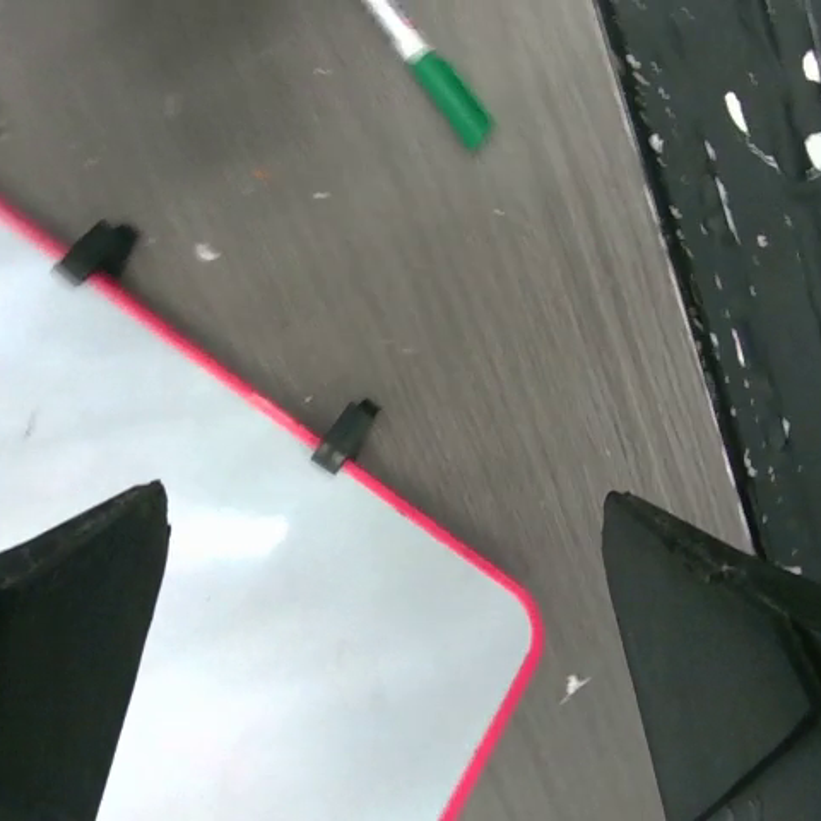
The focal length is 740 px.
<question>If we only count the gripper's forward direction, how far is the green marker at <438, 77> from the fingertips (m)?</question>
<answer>Around 0.204 meters</answer>
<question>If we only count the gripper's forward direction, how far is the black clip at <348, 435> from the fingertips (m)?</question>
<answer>Around 0.121 meters</answer>
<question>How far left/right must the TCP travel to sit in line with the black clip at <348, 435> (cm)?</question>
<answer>1.8 centimeters to the left</answer>
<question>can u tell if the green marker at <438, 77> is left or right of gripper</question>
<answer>Right</answer>
